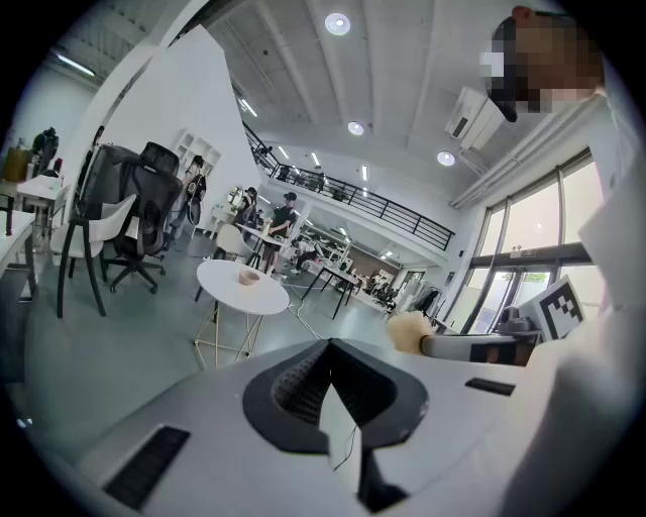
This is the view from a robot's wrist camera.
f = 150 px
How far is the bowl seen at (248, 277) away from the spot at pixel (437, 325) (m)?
Approx. 4.38 m
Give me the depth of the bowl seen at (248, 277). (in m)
Approx. 0.76 m
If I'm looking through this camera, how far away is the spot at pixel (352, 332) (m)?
Approx. 2.37 m
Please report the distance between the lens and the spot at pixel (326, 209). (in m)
Approx. 5.21 m
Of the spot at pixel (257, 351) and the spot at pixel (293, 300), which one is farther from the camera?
The spot at pixel (293, 300)
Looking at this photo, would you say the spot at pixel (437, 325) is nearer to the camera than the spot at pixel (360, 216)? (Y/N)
Y
